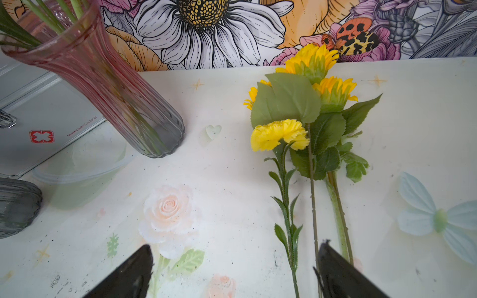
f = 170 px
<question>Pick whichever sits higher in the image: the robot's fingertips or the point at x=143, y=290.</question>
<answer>the robot's fingertips</answer>
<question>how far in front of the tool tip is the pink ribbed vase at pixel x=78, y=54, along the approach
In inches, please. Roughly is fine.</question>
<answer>5 inches</answer>
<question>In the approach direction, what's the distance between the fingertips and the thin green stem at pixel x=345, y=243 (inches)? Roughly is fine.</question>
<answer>4 inches</answer>
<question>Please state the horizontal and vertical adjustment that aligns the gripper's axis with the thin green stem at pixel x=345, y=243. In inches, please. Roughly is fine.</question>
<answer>6 inches right; 5 inches down</answer>
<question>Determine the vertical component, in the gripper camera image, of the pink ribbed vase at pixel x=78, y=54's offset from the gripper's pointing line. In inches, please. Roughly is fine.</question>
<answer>4 inches up</answer>
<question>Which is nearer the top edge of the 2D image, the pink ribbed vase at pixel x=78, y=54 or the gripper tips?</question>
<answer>the pink ribbed vase at pixel x=78, y=54</answer>
